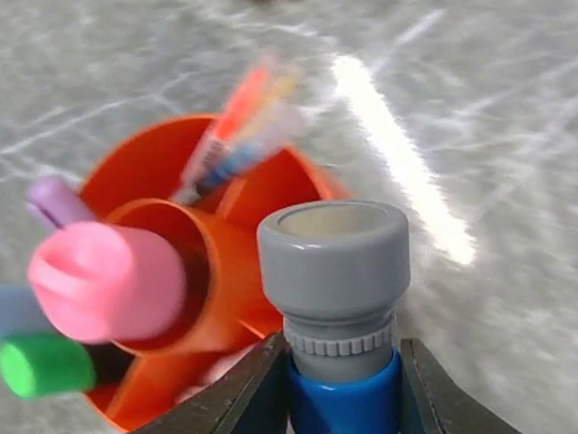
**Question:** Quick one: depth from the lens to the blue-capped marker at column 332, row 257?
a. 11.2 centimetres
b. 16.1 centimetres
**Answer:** a. 11.2 centimetres

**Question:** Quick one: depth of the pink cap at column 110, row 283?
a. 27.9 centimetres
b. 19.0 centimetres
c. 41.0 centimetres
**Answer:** b. 19.0 centimetres

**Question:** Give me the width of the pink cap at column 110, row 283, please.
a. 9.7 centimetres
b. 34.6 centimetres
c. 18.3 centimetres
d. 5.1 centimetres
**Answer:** d. 5.1 centimetres

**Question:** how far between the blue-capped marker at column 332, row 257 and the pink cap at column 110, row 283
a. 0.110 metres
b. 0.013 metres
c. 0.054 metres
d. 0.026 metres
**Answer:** a. 0.110 metres

